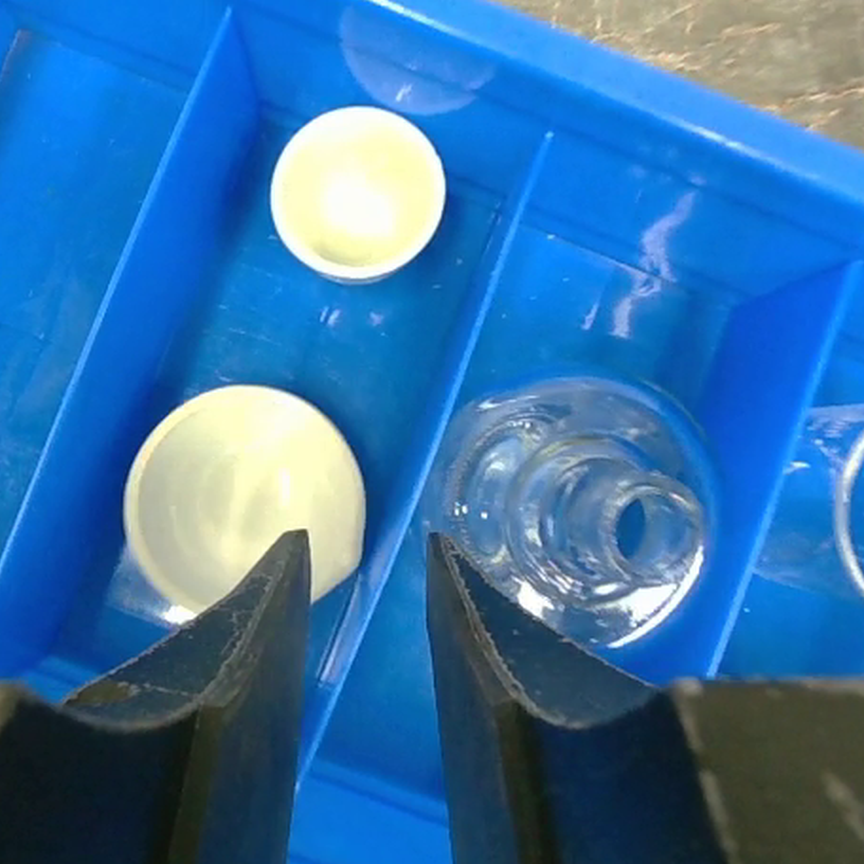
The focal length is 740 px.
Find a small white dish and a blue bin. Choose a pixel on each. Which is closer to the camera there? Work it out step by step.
Small white dish: at (357, 180), depth ≈ 20.0 cm
Blue bin: at (29, 254), depth ≈ 22.9 cm
Comparison: 20.0 < 22.9
Answer: small white dish
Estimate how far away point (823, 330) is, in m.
0.180
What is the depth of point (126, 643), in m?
0.226
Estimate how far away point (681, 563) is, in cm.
14.3
